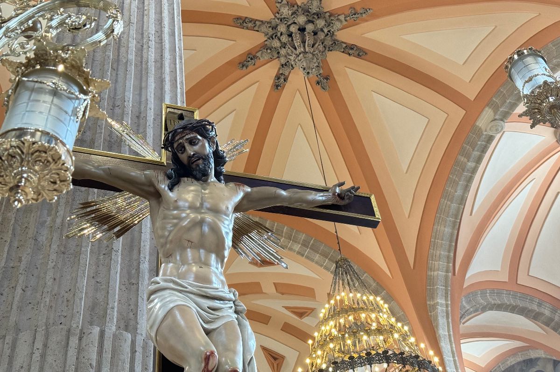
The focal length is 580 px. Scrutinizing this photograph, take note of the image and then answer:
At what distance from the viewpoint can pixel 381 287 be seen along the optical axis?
8844mm

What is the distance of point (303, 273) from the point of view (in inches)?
392

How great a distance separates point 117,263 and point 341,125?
7.08m

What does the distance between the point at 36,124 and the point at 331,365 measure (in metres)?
4.57

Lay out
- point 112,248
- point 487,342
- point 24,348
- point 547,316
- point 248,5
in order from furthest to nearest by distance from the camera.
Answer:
1. point 487,342
2. point 547,316
3. point 248,5
4. point 112,248
5. point 24,348

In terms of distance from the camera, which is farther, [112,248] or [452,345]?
[452,345]

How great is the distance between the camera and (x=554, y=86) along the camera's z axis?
4402mm

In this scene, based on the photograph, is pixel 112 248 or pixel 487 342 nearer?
pixel 112 248

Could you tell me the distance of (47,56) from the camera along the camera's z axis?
1287 millimetres

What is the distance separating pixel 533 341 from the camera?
37.3 ft

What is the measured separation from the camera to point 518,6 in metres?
7.53

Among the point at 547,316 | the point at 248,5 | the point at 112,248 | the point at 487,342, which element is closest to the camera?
the point at 112,248

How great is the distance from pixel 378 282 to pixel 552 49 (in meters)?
4.06

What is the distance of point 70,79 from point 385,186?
797 centimetres

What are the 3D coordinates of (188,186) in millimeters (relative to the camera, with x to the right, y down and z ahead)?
(-286, 1, 1815)

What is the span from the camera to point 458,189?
339 inches

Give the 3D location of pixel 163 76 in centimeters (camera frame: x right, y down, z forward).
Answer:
(-57, -53, 282)

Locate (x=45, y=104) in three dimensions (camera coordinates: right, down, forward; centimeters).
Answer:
(-48, -16, 117)

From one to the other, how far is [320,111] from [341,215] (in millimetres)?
6755

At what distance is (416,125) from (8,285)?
7.57m

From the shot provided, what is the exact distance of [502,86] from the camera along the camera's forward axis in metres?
7.97

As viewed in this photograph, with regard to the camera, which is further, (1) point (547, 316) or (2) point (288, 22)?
(1) point (547, 316)

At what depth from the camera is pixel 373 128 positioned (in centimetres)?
883
